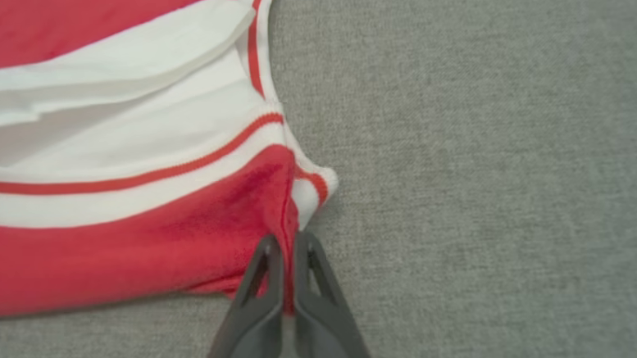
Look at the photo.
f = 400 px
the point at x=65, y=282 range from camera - 105 millimetres
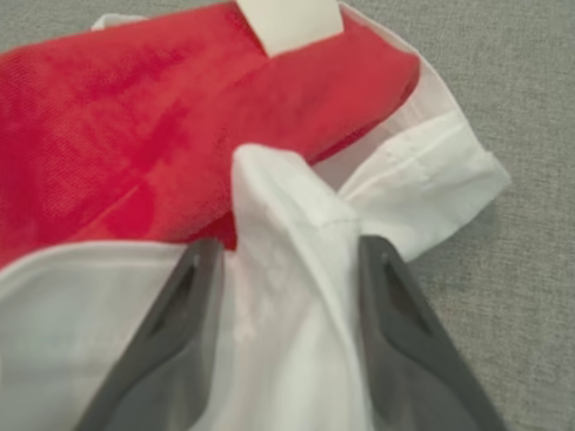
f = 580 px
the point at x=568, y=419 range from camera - 134 millimetres
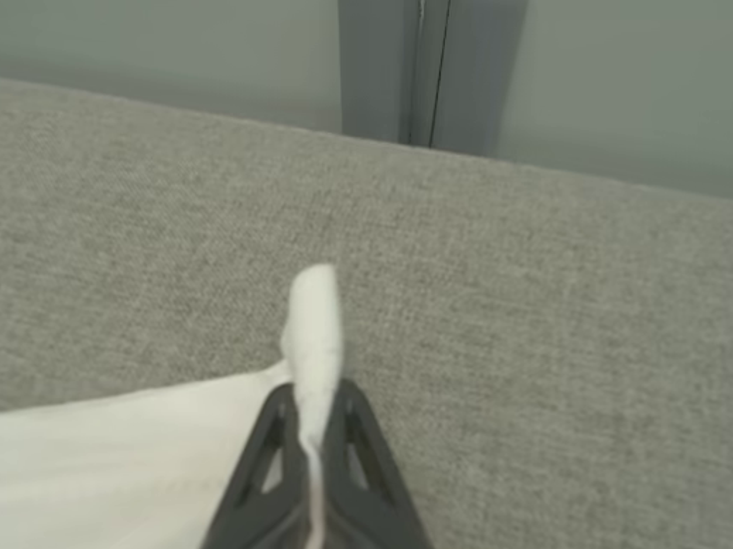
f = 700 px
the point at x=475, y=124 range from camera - 458 millimetres
